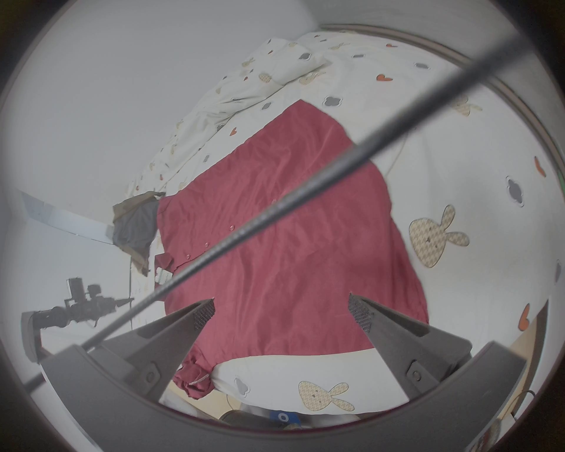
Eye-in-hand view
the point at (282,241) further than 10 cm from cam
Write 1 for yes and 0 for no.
1

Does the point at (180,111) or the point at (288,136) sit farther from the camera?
The point at (180,111)

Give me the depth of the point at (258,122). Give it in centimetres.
38.8 cm

